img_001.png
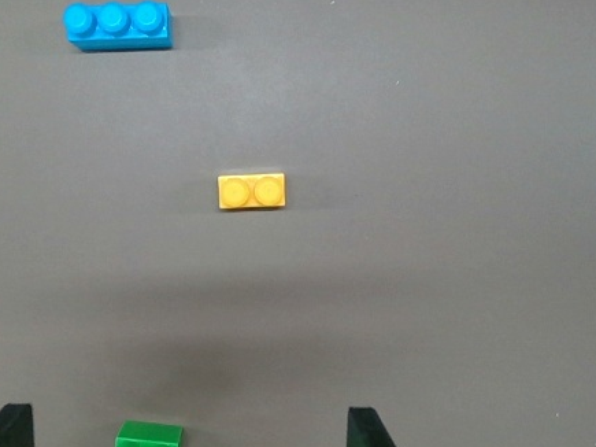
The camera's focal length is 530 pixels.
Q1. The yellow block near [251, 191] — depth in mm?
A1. around 504 mm

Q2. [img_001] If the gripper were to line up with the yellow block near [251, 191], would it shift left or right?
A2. right

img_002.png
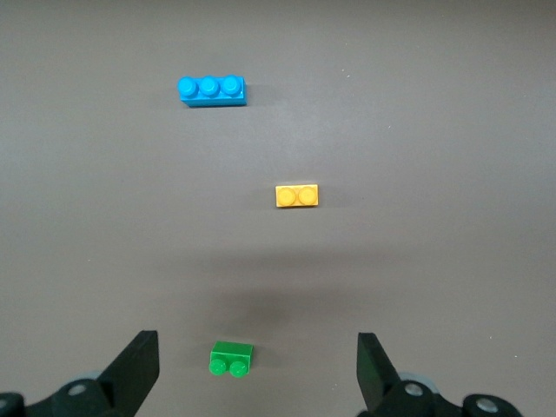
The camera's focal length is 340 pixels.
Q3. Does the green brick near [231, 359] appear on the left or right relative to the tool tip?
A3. left

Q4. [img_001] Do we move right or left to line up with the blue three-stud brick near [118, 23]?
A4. left

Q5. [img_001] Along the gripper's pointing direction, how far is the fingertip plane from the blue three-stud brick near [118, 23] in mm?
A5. around 336 mm

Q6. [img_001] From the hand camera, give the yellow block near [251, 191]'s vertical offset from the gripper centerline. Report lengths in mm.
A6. up 57 mm

